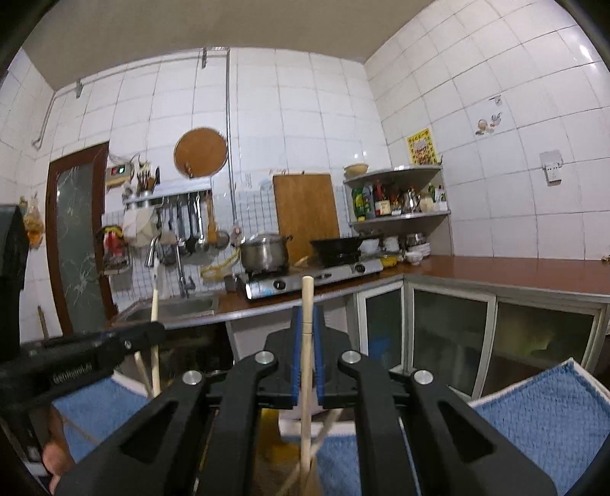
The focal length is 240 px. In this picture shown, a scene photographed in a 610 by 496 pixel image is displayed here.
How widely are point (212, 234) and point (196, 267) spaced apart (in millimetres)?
226

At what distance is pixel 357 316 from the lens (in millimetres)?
1076

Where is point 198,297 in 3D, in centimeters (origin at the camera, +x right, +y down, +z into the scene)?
(-59.2, 25.9, 119.3)

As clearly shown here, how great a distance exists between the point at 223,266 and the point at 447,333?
4.240 ft

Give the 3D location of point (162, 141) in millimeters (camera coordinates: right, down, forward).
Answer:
(-959, -731, 1235)

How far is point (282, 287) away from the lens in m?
1.00

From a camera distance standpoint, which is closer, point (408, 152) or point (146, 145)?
point (146, 145)

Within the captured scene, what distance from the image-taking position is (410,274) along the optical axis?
1.12 m

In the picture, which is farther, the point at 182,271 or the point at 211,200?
the point at 211,200

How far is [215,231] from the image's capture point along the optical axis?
1.30 metres

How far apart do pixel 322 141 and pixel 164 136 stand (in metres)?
1.15

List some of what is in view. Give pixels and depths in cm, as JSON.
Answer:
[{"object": "yellow holder", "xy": [273, 424], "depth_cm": 12.3}]

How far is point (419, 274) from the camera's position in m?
1.08

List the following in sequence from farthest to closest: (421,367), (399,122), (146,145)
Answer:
1. (399,122)
2. (146,145)
3. (421,367)

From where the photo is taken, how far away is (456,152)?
4.035 feet

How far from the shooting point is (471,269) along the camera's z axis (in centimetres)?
94.1

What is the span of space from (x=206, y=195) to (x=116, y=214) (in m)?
0.65

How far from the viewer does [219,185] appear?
4.512ft
